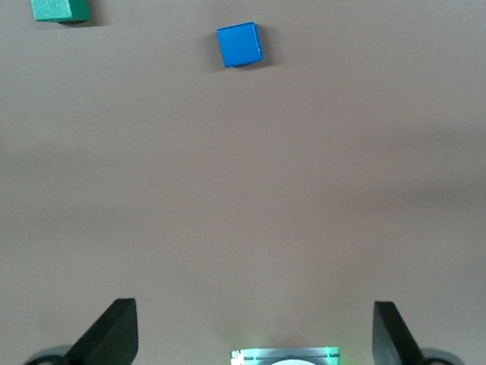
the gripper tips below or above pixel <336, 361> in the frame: above
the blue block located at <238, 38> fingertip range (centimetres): 42.3
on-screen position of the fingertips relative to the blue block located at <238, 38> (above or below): below
